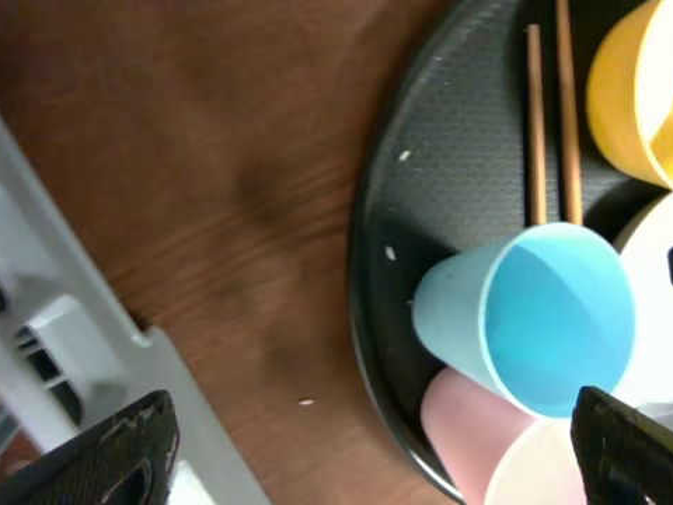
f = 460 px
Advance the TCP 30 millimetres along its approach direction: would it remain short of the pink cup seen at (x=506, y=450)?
Yes
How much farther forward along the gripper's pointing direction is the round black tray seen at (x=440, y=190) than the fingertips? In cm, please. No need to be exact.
17 centimetres
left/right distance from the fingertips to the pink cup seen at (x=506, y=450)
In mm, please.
Right 52 millimetres
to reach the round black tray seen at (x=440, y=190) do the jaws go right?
Yes
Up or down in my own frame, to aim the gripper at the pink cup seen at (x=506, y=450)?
Down
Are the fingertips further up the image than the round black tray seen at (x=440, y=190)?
No
